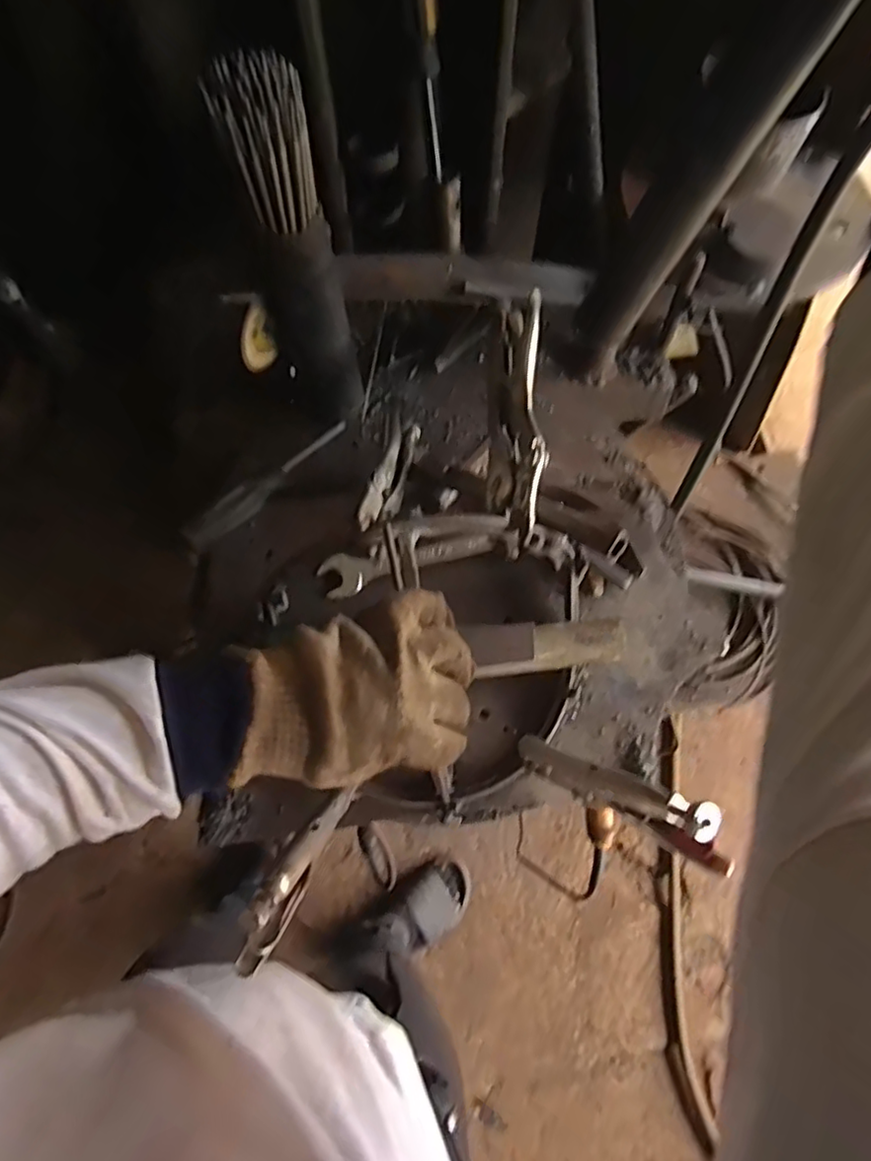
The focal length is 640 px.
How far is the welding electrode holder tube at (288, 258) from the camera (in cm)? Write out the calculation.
Opposite edges: (239, 49), (351, 418)
Actual span across the view ≈ 29.3 cm
Span in pixels = √((351 - 239)² + (418 - 49)²) = 386 px
Depth = focal length × actual span / span in pixels = 640 × 29.3 / 386 = 48.6 cm
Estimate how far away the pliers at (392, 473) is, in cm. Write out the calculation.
Opposite edges: (400, 418), (361, 532)
Actual span across the view ≈ 9.6 cm
Span in pixels = √((400 - 361)² + (532 - 418)²) = 120 px
Depth = focal length × actual span / span in pixels = 640 × 9.6 / 120 = 51.2 cm
